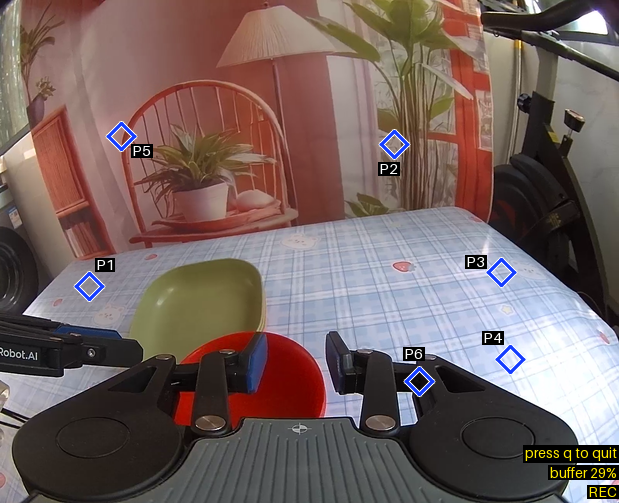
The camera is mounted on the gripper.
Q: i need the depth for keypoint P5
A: Maybe 22.1 in.
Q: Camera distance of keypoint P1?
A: The camera is 18.5 in from keypoint P1.
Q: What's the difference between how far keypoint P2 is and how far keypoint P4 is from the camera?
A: My estimate is 14.6 in.
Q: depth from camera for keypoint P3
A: 12.5 in, roughly.
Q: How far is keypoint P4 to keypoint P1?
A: It comes to 26.6 in.
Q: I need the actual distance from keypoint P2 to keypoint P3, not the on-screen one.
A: 15.5 in
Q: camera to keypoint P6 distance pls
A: Around 3.1 in.
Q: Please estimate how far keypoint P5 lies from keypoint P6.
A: roughly 30.2 in
